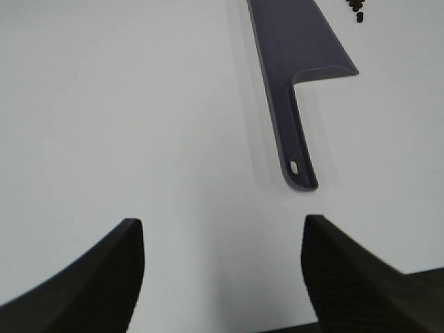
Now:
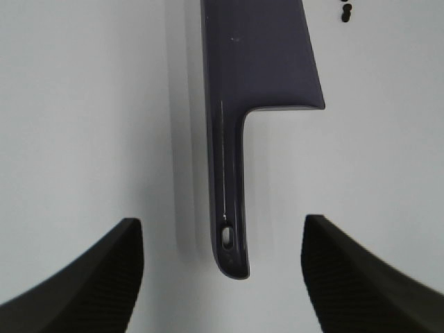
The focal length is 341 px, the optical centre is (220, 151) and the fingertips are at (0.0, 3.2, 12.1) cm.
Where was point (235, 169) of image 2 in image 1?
[294, 120]
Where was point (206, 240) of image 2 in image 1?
[278, 174]
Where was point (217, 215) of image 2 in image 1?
[284, 153]
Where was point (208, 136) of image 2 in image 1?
[267, 97]
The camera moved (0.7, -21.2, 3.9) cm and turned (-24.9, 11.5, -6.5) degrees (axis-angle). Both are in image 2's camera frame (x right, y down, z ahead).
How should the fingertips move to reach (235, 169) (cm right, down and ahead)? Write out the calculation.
In image 1: (294, 120)
Lens distortion: small
Without the rotation = (294, 120) rotated by (24.9, -11.5, 6.5) degrees = (241, -37)
Shift in y = -37 - 169 = -206 px
Pixels from centre = -37 - 151 = -188 px
Depth = (focal length · move down - pixels from centre · move ahead) / shift = (341 · (-21.2) - (-188) · 3.9) / (-206) = (-7229.2 - (-733.2)) / (-206) = -6496 / (-206) = 31.5 cm
Right of the camera = (x - centre x) · depth / focal length = (235 - 220) · 31.5 / 341 = 1.4 cm
Down from the camera = (y - centre y) · depth / focal length = (169 - 151) · 31.5 / 341 = 1.7 cm
Offset = (right, down, depth) - fingertips = (1.4, 1.7, 31.5) - (0.0, 3.2, 12.1) = (1.4, -1.5, 19.4) cm
Between the fingers? no
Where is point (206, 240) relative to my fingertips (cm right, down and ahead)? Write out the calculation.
In image 1: (278, 174)
Lens distortion: small
Without the rotation = (278, 174) rotated by (24.9, -11.5, 6.5) degrees = (215, 23)
Shift in y = 23 - 240 = -217 px
Pixels from centre = 23 - 151 = -128 px
Depth = (focal length · move down - pixels from centre · move ahead) / shift = (341 · (-21.2) - (-128) · 3.9) / (-217) = (-7229.2 - (-499.2)) / (-217) = -6730 / (-217) = 31.0 cm
Right of the camera = (x - centre x) · depth / focal length = (206 - 220) · 31.0 / 341 = -1.3 cm
Down from the camera = (y - centre y) · depth / focal length = (240 - 151) · 31.0 / 341 = 8.1 cm
Offset = (right, down, depth) - fingertips = (-1.3, 8.1, 31.0) - (0.0, 3.2, 12.1) = (-1.3, 4.9, 18.9) cm
Between the fingers? no
